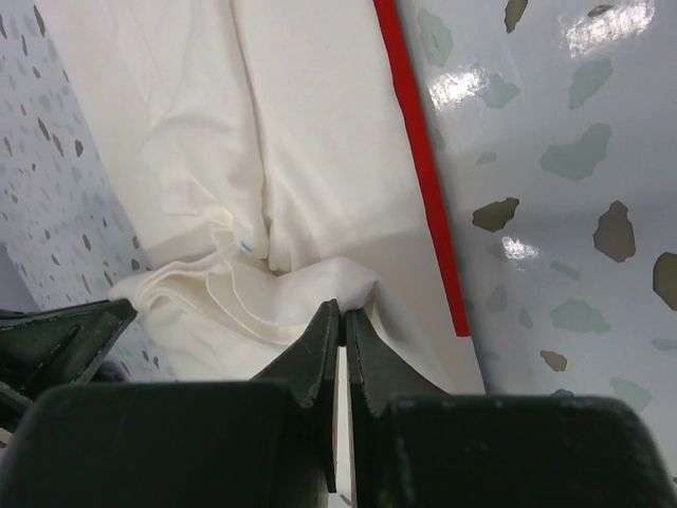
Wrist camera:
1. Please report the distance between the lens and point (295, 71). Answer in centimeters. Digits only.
17.9
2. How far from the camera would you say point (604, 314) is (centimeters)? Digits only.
15.0
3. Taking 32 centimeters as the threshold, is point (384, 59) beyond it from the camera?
no
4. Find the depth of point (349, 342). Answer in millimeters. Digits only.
103
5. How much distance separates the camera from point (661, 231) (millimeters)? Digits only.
129
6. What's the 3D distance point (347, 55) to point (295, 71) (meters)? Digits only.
0.027
